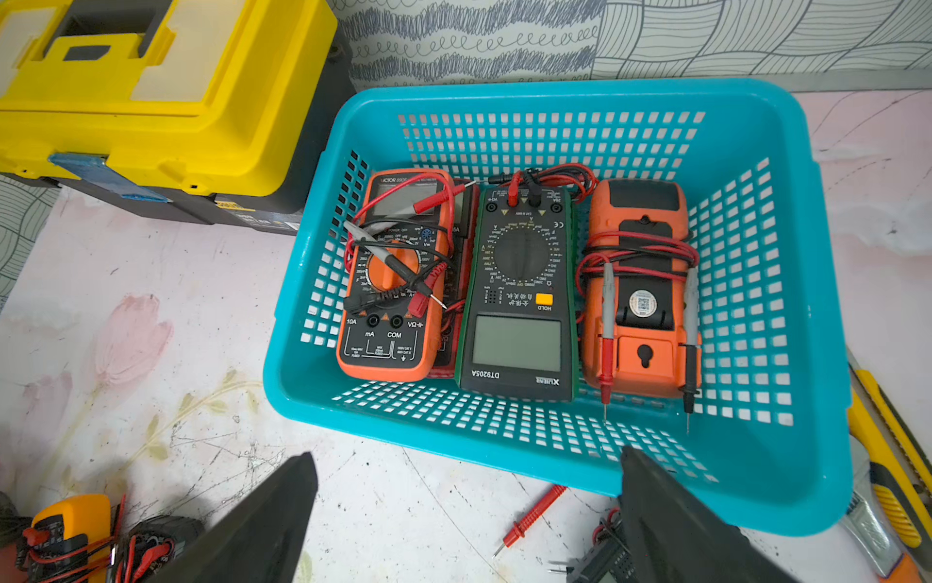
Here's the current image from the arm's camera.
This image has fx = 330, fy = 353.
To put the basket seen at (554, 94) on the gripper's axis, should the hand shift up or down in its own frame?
up
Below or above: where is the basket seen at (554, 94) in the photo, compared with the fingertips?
above
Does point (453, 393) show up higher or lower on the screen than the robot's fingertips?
higher
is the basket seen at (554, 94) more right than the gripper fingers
yes
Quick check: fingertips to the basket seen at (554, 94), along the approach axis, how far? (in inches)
9.0 in
